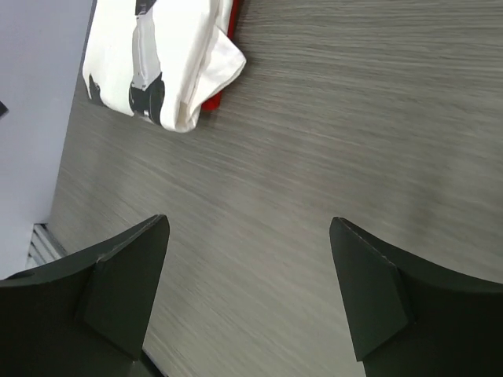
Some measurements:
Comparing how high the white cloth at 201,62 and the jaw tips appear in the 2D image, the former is higher.
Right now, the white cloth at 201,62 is 21.2 centimeters from the gripper tips.
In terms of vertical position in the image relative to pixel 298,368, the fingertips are further up.
